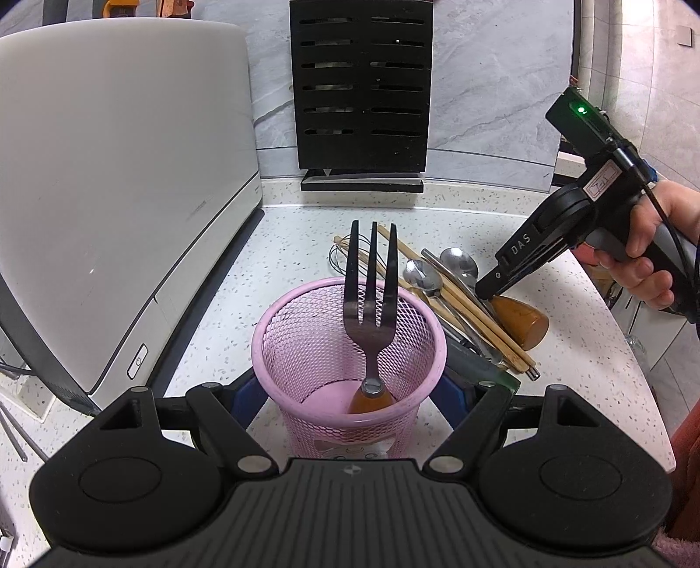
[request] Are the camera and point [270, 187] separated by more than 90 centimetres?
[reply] no
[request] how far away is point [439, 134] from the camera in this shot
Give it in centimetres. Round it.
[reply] 39 centimetres
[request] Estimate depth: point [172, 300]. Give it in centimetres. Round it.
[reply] 24 centimetres
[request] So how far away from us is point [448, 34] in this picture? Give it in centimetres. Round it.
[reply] 30 centimetres
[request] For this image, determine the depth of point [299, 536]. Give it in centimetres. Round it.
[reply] 4 centimetres
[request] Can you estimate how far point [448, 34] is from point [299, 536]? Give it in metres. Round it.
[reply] 0.46 metres
